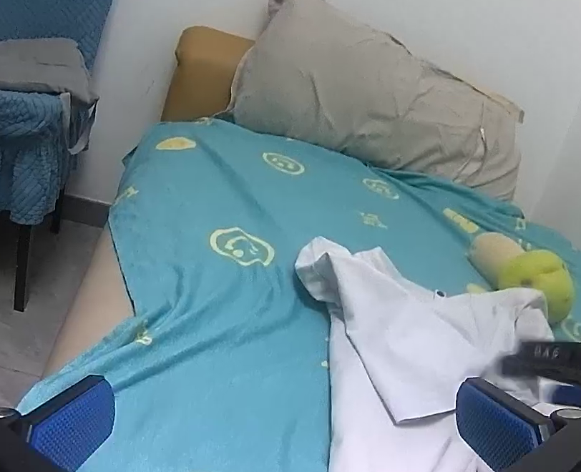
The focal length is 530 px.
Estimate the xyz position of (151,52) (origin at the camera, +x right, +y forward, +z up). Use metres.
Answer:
(-0.329, 1.188, 0.438)

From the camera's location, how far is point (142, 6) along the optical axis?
1.14 meters

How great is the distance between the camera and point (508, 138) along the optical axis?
3.883 feet

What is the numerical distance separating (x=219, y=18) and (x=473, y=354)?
99.3 cm

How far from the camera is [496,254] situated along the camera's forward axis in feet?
2.51

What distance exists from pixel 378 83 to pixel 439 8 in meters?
0.34

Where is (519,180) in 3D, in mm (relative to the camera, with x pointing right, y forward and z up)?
(666, 1449, 165)

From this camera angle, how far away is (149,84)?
1.22m

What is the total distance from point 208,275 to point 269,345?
10.9 centimetres

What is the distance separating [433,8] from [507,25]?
0.728 ft

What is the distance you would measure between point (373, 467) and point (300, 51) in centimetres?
92.2

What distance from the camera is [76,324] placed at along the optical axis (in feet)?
1.36

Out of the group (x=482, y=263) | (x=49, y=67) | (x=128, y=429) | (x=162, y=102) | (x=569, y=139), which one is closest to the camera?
(x=128, y=429)

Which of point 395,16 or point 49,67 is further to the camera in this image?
point 395,16

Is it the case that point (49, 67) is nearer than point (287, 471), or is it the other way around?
point (287, 471)

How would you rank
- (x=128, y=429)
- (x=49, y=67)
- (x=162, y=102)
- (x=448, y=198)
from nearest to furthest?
(x=128, y=429) < (x=49, y=67) < (x=448, y=198) < (x=162, y=102)

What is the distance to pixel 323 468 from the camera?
32.2cm

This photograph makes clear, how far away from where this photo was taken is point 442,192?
110.1 cm

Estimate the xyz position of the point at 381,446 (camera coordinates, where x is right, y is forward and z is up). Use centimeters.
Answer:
(6.0, 32.9, -13.8)

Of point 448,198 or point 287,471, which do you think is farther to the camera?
point 448,198

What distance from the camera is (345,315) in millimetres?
458

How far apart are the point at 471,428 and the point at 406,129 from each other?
3.377 ft

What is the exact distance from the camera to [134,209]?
2.038 feet
